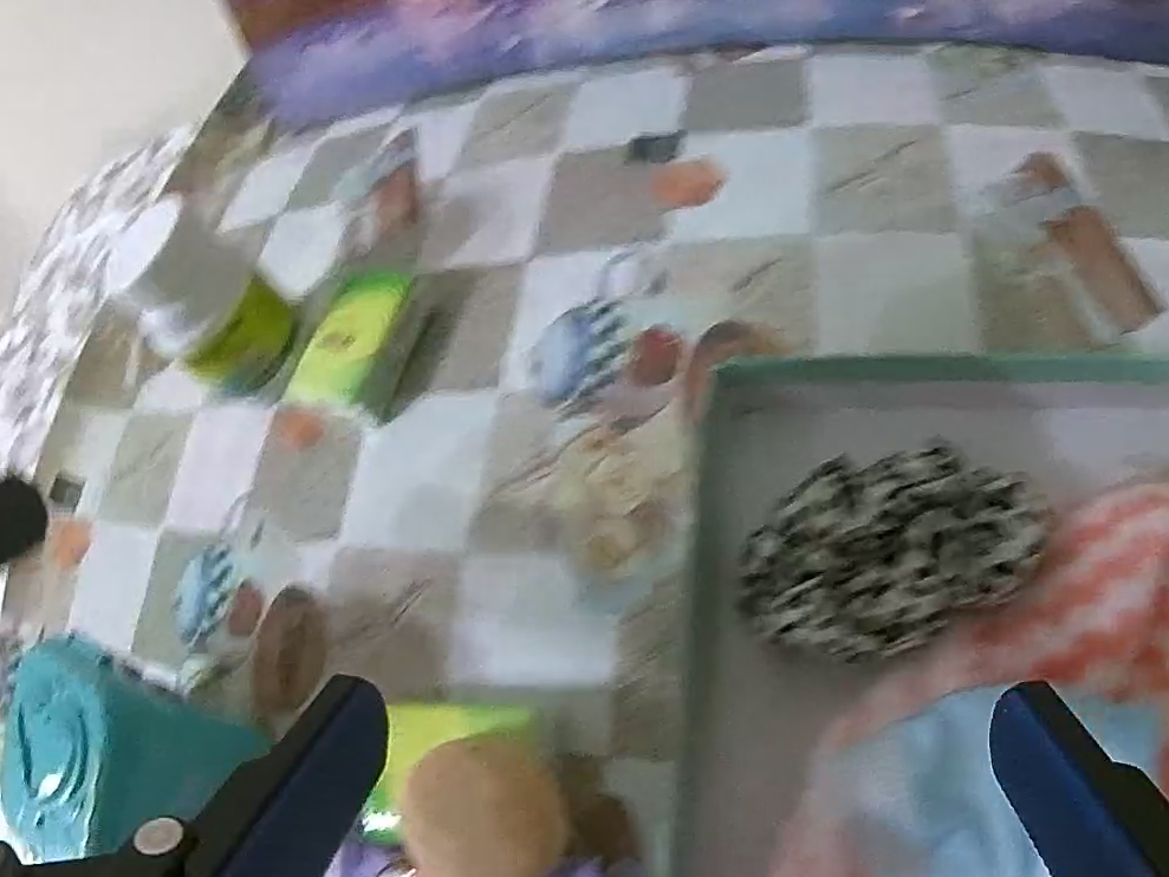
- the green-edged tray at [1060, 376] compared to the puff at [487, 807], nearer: puff
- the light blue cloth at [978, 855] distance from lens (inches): 6
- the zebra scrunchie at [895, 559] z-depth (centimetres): 18
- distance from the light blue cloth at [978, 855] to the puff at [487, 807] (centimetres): 13
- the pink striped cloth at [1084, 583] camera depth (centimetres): 18
